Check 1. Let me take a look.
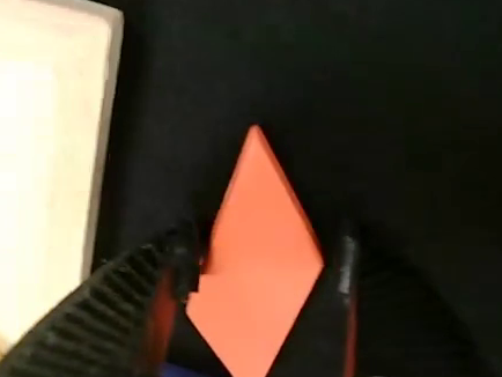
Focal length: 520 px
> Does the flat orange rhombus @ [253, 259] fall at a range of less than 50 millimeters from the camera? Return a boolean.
False
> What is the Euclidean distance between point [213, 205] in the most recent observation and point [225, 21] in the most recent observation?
40 millimeters.
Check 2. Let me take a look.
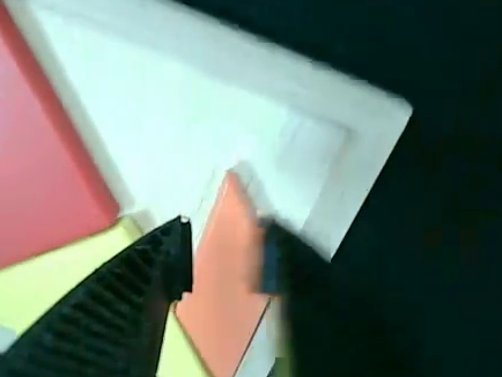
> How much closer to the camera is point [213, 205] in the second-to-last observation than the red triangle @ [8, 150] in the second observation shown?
34 millimeters.
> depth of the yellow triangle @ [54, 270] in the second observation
164 millimeters.
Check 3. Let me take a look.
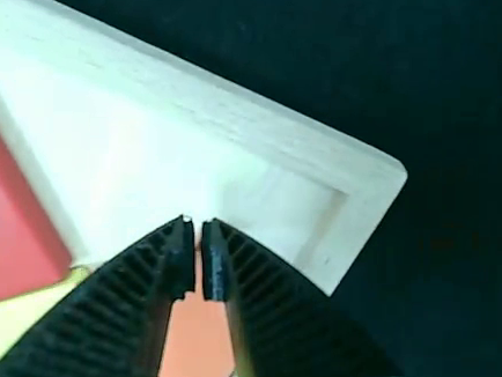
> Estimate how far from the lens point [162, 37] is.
115 millimeters.
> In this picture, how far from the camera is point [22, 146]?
130 millimeters.
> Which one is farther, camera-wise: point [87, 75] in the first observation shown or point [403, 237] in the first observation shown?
Point [403, 237] in the first observation shown.
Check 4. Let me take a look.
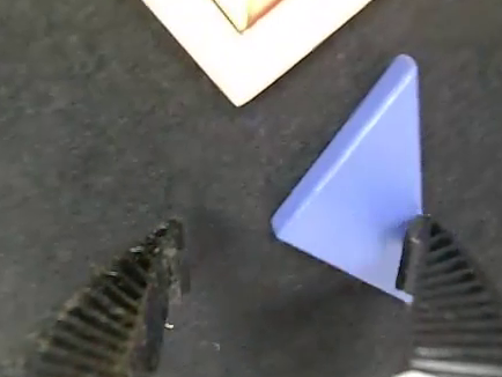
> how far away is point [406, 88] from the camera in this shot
119 millimeters.
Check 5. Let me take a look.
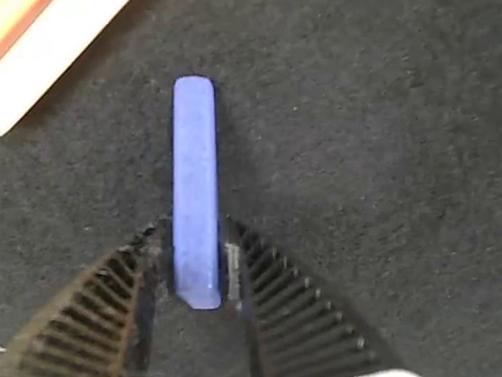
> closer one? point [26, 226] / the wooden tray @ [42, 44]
The wooden tray @ [42, 44].
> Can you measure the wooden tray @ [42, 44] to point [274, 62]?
52 millimeters.
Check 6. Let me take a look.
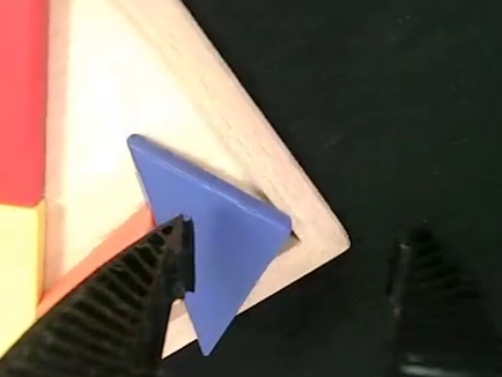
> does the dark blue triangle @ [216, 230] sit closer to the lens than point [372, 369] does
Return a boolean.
True
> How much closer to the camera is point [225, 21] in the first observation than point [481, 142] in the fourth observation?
34 millimeters.
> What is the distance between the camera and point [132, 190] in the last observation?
149 millimeters.
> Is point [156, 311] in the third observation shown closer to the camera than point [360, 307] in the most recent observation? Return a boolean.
True
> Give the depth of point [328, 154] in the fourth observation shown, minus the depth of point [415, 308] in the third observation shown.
-21 millimeters.
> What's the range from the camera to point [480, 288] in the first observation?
124 millimeters.
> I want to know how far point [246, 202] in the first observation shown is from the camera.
108 millimeters.
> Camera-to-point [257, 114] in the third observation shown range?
121 millimeters.
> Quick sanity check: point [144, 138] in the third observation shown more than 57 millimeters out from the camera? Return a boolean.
True
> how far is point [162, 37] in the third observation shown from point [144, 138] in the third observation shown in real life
26 millimeters.
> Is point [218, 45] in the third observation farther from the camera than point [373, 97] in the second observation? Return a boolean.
False
